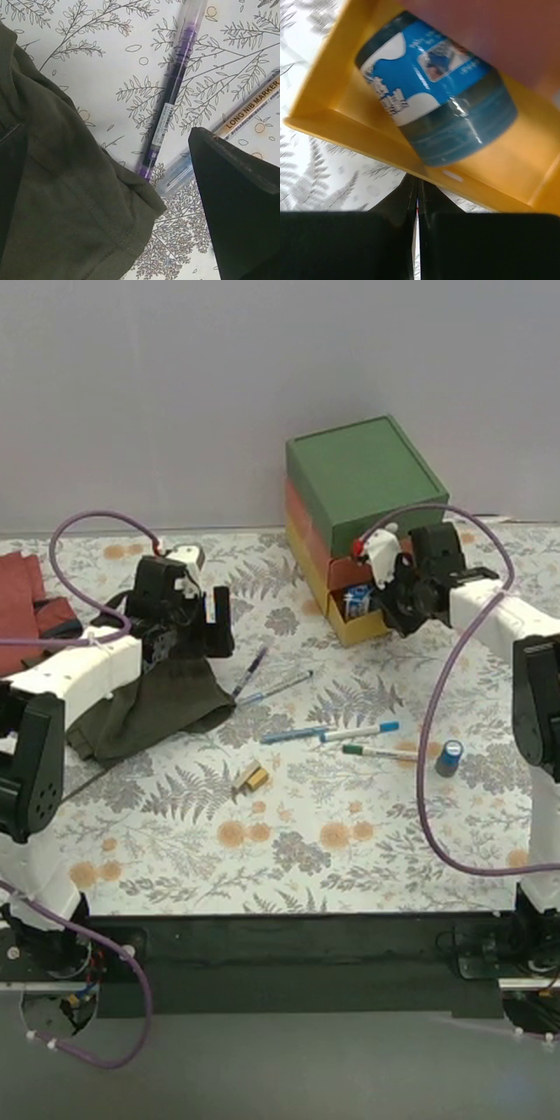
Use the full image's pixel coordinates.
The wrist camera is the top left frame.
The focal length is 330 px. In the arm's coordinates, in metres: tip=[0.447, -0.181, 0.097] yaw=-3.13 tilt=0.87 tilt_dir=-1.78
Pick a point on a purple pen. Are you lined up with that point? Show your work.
Purple pen: pixel (172, 87)
Spot straight below the gripper: (88, 122)
Offset right in the image ≈ 0.060 m
Offset up in the image ≈ 0.020 m
Image right, in the arm's axes = (cos(yaw), sin(yaw)) = (cos(-3.13), sin(-3.13)) = (-1.000, -0.012)
Image up, in the arm's axes = (-sin(yaw), cos(yaw)) = (0.012, -1.000)
Move = offset right × image right + offset up × image up = 0.060 × (-1.000, -0.012) + 0.020 × (0.012, -1.000) = (-0.060, -0.021) m
Goal = tip + move = (0.447, -0.181) + (-0.060, -0.021) = (0.387, -0.202) m
Length of the move = √((-0.060)² + (-0.021)²) = 0.064 m
Lined up (within 0.02 m)? 0.064 ≥ 0.02, so no
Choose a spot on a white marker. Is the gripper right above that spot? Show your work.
White marker: pixel (256, 100)
Spot straight below the gripper: (88, 122)
Offset right in the image ≈ 0.127 m
Offset up in the image ≈ 0.011 m
Image right, in the arm's axes = (cos(yaw), sin(yaw)) = (cos(-3.13), sin(-3.13)) = (-1.000, -0.012)
Image up, in the arm's axes = (-sin(yaw), cos(yaw)) = (0.012, -1.000)
Move = offset right × image right + offset up × image up = 0.127 × (-1.000, -0.012) + 0.011 × (0.012, -1.000) = (-0.127, -0.013) m
Goal = tip + move = (0.447, -0.181) + (-0.127, -0.013) = (0.320, -0.194) m
Length of the move = √((-0.127)² + (-0.013)²) = 0.128 m
Lined up (within 0.02 m)? 0.128 ≥ 0.02, so no
